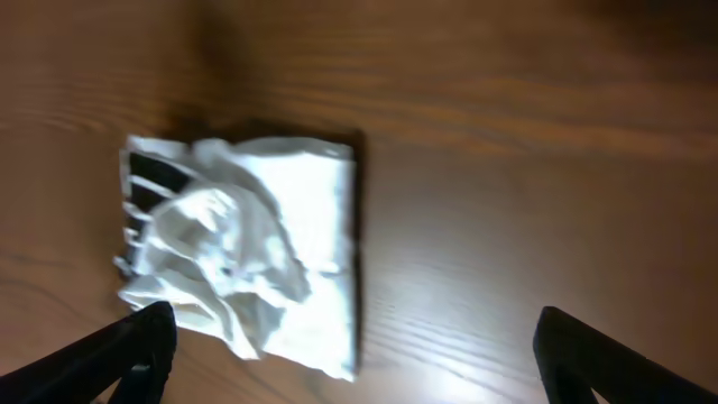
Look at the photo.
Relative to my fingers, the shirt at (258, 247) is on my left.
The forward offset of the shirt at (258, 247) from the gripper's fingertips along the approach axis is 184 mm.
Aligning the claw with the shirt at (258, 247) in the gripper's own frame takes 81 mm left and 88 mm down.
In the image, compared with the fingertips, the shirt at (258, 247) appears higher.
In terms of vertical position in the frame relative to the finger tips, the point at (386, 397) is further down.
